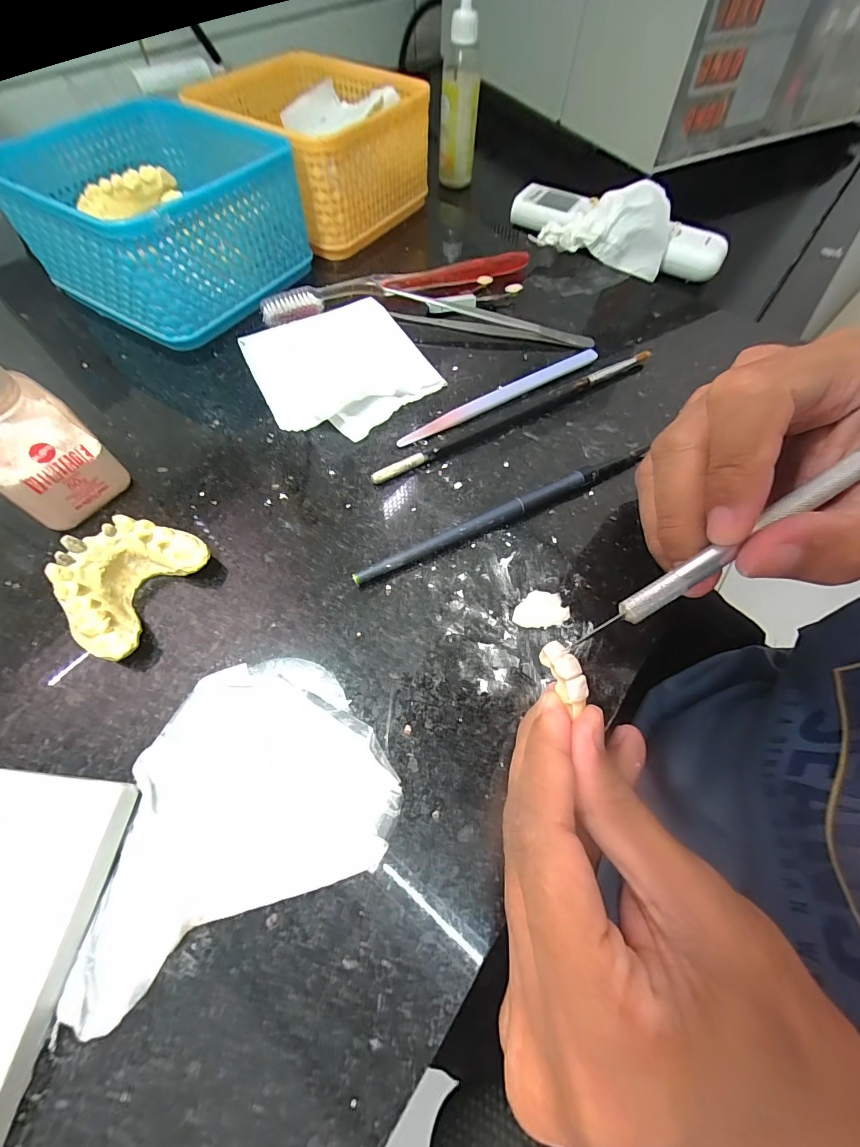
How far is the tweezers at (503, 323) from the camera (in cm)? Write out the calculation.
Opposite edges: (386, 297), (584, 336)
True span across the view ≈ 12.8 cm
Span in the image = √((584 − 386)² + (336 − 297)²) = 202 px
Focal length ≈ 410 px
Depth = focal length × true span ÷ span in the image = 410 × 12.8 ÷ 202 = 26.0 cm
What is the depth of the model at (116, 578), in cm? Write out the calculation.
Opposite edges: (187, 532), (87, 653)
True span across the view ≈ 6.3 cm
Span in the image = √((187 − 87)² + (653 − 532)²) = 157 px
Depth = focal length × true span ÷ span in the image = 410 × 6.3 ÷ 157 = 16.5 cm
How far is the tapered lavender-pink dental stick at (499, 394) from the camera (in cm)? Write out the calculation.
Opposite edges: (396, 445), (596, 352)
True span across the view ≈ 12.6 cm
Span in the image = √((596 − 396)² + (445 − 352)²) = 221 px
Depth = focal length × true span ÷ span in the image = 410 × 12.6 ÷ 221 = 23.4 cm
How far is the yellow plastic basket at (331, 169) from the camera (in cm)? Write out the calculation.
Opposite edges: (180, 96), (430, 96)
True span across the view ≈ 18.8 cm
Span in the image = 430 − 180 = 250 px
Depth = focal length × true span ÷ span in the image = 410 × 18.8 ÷ 250 = 30.8 cm
